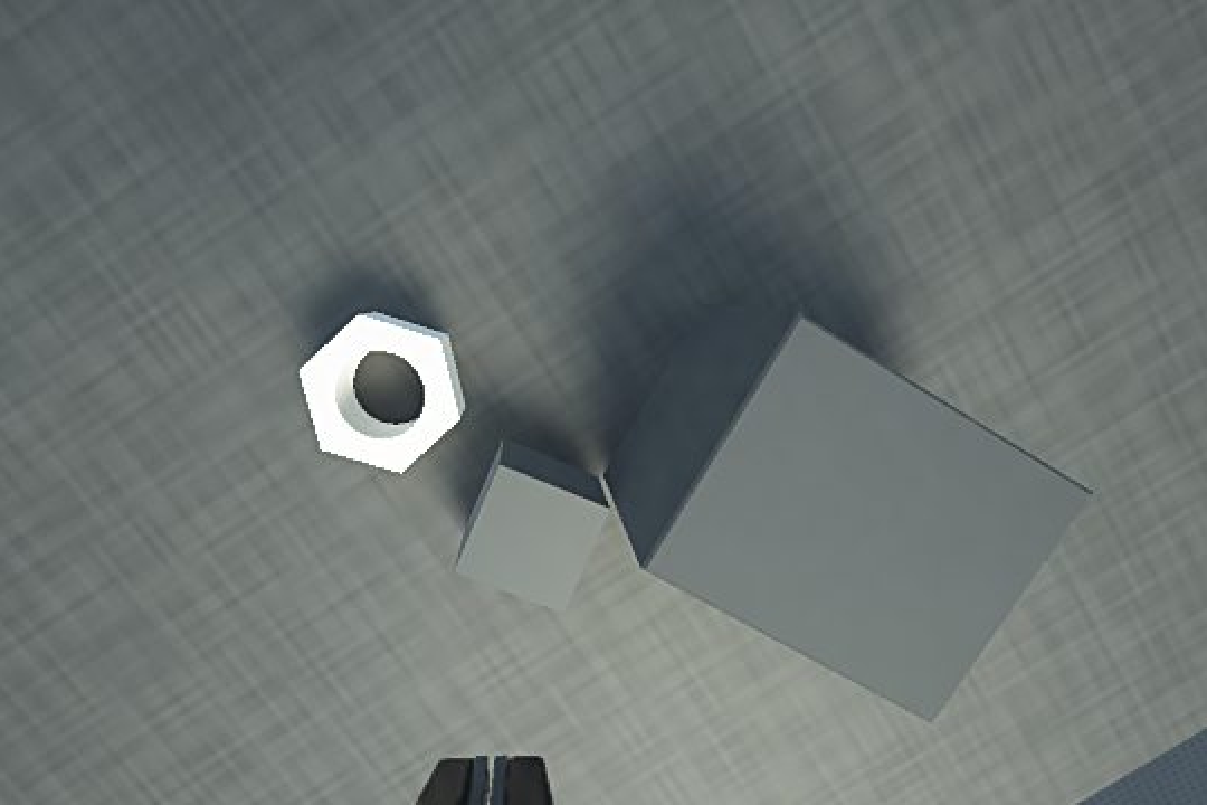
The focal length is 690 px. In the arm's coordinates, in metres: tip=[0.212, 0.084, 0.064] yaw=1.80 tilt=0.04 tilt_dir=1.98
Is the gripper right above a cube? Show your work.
Cube: pixel (533, 526)
Spot straight below the gripper: (508, 544)
Offset right in the picture: about 0.007 m
Offset up in the picture: about 0.005 m
Picture right, in the arm's axes = (cos(yaw), sin(yaw)) = (cos(1.80), sin(1.80)) = (-0.227, 0.974)
Picture up, in the arm's axes = (-sin(yaw), cos(yaw)) = (-0.974, -0.227)
Move = offset right * picture right + offset up * picture up = 0.007 * (-0.227, 0.974) + 0.005 * (-0.974, -0.227) = (-0.006, 0.006) m
Goal = tip + move = (0.212, 0.084) + (-0.006, 0.006) = (0.206, 0.090) m
Length of the move = sqrt((-0.006)^2 + 0.006^2) = 0.008 m
Lined up (within 0.02 m)? 0.008 < 0.02, so yes
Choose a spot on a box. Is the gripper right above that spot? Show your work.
Box: pixel (834, 504)
Spot straight below the gripper: (508, 544)
Offset right in the picture: about 0.070 m
Offset up in the picture: about 0.023 m
Picture right, in the arm's axes = (cos(yaw), sin(yaw)) = (cos(1.80), sin(1.80)) = (-0.227, 0.974)
Picture up, in the arm's axes = (-sin(yaw), cos(yaw)) = (-0.974, -0.227)
Move = offset right * picture right + offset up * picture up = 0.070 * (-0.227, 0.974) + 0.023 * (-0.974, -0.227) = (-0.038, 0.063) m
Goal = tip + move = (0.212, 0.084) + (-0.038, 0.063) = (0.174, 0.147) m
Length of the move = sqrt((-0.038)^2 + 0.063^2) = 0.074 m
Lined up (within 0.02 m)? 0.074 >= 0.02, so no
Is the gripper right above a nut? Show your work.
Nut: pixel (345, 408)
Spot straight below the gripper: (508, 544)
Offset right in the picture: about -0.045 m
Offset up in the picture: about 0.035 m
Picture right, in the arm's axes = (cos(yaw), sin(yaw)) = (cos(1.80), sin(1.80)) = (-0.227, 0.974)
Picture up, in the arm's axes = (-sin(yaw), cos(yaw)) = (-0.974, -0.227)
Move = offset right * picture right + offset up * picture up = -0.045 * (-0.227, 0.974) + 0.035 * (-0.974, -0.227) = (-0.024, -0.052) m
Goal = tip + move = (0.212, 0.084) + (-0.024, -0.052) = (0.188, 0.032) m
Length of the move = sqrt((-0.024)^2 + (-0.052)^2) = 0.057 m
Lined up (within 0.02 m)? 0.057 >= 0.02, so no
